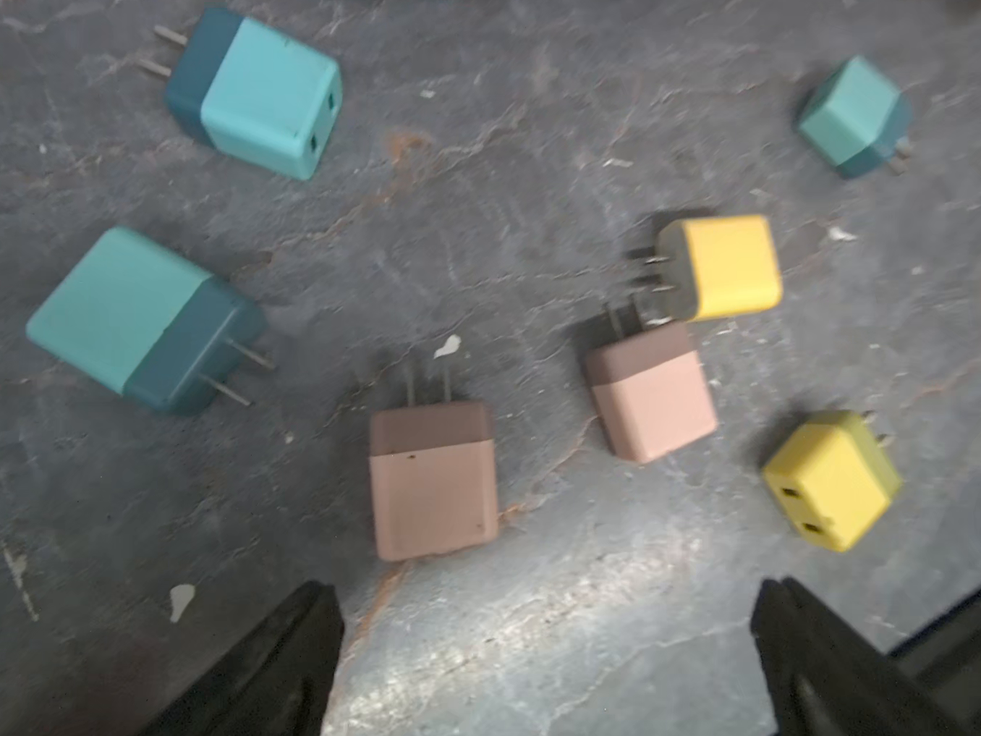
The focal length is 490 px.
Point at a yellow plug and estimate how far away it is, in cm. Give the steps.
Location: (833, 481)
Edge pixels: (792, 520), (875, 436)
Size in pixels = √((875 − 792)² + (520 − 436)²) = 118 px
Actual size ≈ 5.1 cm
Depth = focal length × actual size ÷ size in pixels = 490 × 5.1 ÷ 118 = 21.2 cm
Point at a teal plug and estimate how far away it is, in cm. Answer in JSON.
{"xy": [139, 318], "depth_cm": 14.6}
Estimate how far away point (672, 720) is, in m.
0.198
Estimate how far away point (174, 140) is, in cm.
18.1
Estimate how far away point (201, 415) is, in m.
0.169
